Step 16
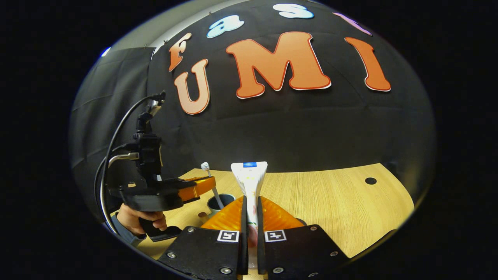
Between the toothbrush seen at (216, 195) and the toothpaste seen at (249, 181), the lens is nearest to the toothpaste.
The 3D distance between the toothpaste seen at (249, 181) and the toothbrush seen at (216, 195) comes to 170 mm.
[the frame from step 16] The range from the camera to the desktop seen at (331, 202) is 267 mm.
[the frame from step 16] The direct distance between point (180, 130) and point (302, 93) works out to 681 mm.
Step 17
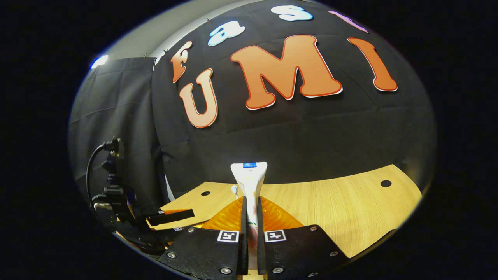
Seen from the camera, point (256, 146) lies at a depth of 502 mm.
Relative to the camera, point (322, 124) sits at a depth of 362 mm.
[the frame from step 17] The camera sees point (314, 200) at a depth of 332 mm.
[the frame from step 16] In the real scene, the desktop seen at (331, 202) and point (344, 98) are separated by 378 mm, point to point.
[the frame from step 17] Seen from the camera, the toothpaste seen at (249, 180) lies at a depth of 143 mm.
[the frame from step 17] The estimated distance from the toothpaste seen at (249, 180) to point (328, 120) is 357 mm.
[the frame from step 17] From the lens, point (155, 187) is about 652 mm away.
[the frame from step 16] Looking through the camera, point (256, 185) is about 137 mm away.
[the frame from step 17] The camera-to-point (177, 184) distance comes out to 746 mm.
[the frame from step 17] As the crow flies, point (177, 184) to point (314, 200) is 861 mm.
